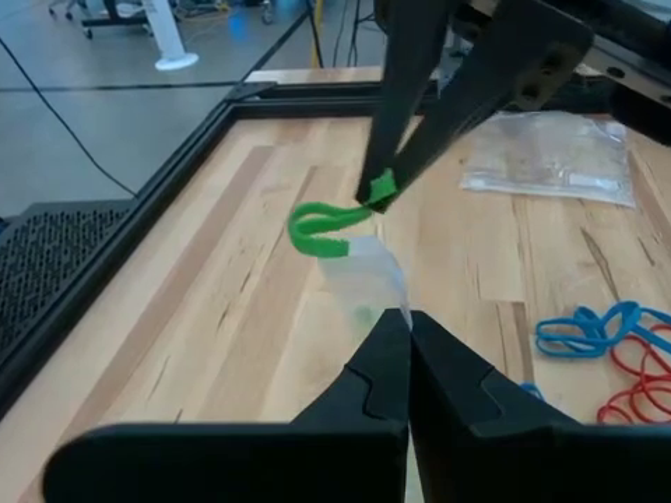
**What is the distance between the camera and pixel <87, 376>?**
Approximately 34.5 cm.

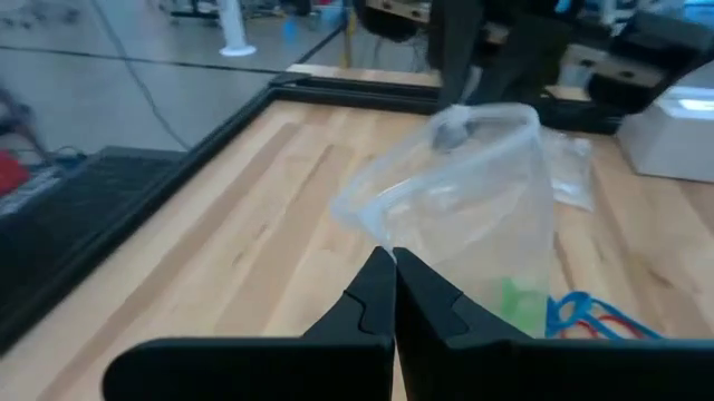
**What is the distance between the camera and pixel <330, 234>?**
Approximately 37.3 cm.

